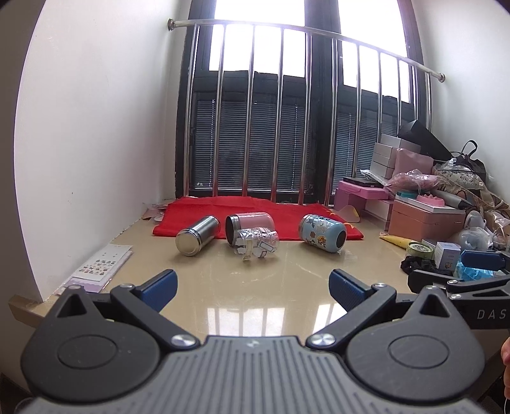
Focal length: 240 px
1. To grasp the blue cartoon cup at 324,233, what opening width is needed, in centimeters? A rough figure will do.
approx. 8 cm
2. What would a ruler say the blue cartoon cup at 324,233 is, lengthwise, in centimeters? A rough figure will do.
approx. 13 cm
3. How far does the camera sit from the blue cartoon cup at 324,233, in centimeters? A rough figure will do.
approx. 57 cm
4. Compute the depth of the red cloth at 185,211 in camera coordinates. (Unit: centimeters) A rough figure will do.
approx. 78 cm
